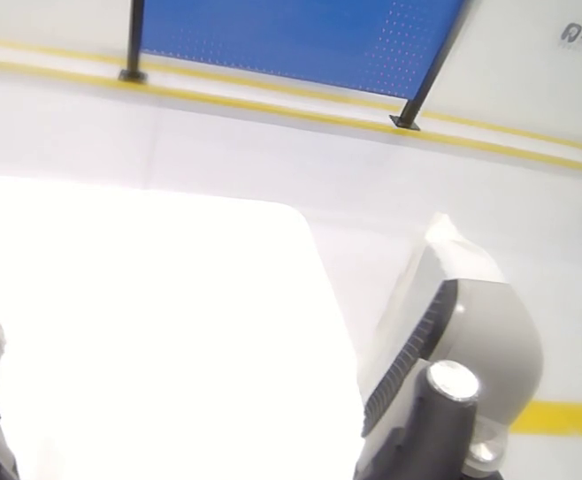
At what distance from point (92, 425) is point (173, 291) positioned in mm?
130

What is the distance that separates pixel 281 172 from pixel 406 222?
0.51m

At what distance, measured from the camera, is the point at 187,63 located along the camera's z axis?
6.664 feet

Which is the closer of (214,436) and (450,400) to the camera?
(450,400)

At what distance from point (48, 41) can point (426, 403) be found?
2328 millimetres

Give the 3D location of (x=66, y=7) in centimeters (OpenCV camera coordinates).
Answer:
(-98.9, -105.4, 176.2)

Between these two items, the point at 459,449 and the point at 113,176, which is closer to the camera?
the point at 459,449

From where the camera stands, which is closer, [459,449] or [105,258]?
[459,449]

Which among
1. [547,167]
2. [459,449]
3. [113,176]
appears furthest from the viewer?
[547,167]

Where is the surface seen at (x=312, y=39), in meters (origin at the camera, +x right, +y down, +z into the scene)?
(0.105, -0.938, 2.063)

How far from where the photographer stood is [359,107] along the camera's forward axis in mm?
2362

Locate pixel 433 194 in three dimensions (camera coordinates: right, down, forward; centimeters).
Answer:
(59.3, -18.4, 192.7)

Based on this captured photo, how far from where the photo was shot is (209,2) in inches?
73.48

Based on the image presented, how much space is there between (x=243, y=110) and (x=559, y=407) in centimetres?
162.6

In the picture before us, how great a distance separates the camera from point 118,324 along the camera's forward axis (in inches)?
12.26

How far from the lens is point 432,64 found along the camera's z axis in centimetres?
223.2

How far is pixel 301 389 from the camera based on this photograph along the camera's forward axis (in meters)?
0.32

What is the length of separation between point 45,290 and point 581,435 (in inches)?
57.07

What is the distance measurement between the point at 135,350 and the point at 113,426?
5.9 cm

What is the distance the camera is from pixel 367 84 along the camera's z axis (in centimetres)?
225.9

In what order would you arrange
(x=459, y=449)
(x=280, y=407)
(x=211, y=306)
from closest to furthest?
(x=459, y=449)
(x=280, y=407)
(x=211, y=306)

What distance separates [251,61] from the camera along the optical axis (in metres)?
2.08

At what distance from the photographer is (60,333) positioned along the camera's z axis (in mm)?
290
